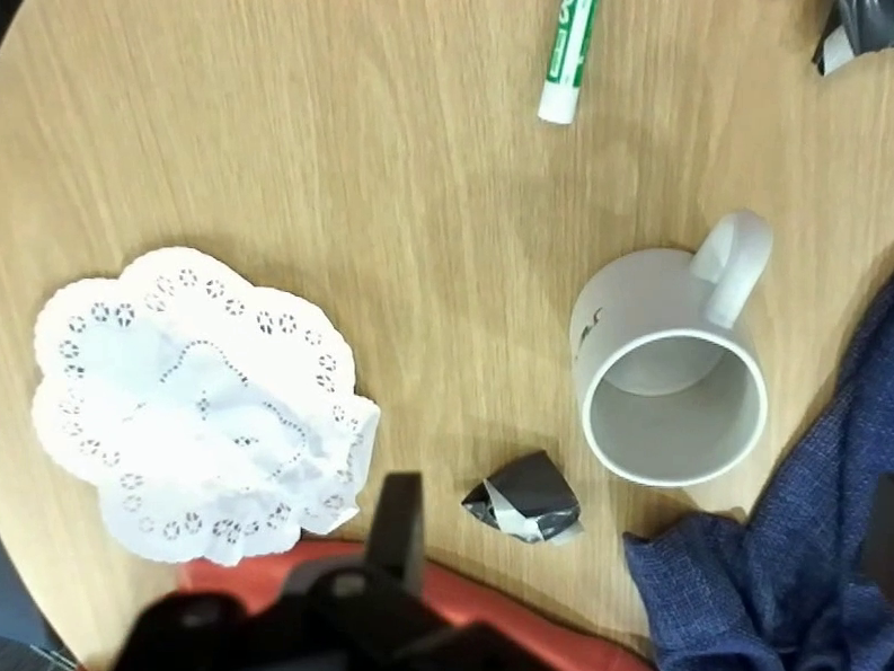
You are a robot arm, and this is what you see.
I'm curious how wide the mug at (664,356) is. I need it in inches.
Around 3.4 inches, I'd say.
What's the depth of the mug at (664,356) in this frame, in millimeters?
I'd say 487 millimeters.
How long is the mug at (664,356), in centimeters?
12.6 centimeters, roughly.
